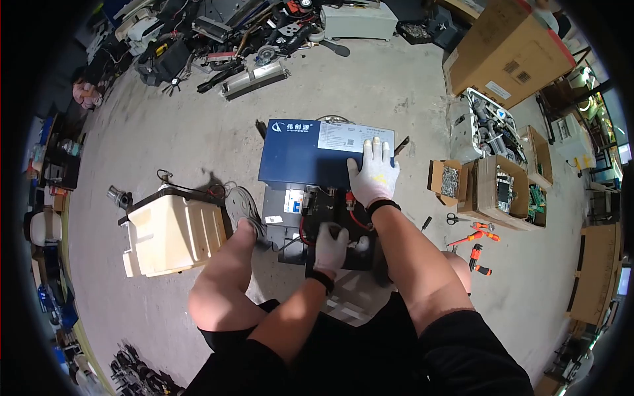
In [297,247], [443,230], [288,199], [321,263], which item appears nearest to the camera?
[321,263]

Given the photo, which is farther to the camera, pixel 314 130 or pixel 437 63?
pixel 437 63

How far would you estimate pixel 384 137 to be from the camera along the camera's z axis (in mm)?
503

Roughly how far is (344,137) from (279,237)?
0.41 meters

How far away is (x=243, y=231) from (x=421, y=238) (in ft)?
1.89

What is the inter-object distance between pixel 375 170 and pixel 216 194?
62.0cm

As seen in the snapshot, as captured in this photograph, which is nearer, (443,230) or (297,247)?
(297,247)

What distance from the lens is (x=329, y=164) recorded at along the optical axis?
1.659ft

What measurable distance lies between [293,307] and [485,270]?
102.0 centimetres

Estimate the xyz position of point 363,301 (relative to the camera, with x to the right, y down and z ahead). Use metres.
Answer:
(0.148, 0.393, 0.815)

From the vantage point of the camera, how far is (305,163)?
0.50 meters

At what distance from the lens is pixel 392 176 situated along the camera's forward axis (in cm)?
47.7

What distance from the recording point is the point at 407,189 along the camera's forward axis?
34.09 inches

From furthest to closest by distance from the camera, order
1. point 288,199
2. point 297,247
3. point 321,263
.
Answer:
point 297,247 → point 288,199 → point 321,263

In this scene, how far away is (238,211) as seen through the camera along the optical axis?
29.41 inches

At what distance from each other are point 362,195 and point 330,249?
0.485 ft

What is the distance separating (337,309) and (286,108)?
94.9 centimetres

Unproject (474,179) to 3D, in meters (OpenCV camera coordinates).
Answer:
(0.648, -0.141, 0.728)

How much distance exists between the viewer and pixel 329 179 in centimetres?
51.2

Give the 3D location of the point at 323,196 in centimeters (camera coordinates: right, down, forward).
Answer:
(-1.7, -4.2, 57.6)

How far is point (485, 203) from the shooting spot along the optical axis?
651 millimetres

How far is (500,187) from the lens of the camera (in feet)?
2.16

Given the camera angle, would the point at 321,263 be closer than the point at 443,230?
Yes
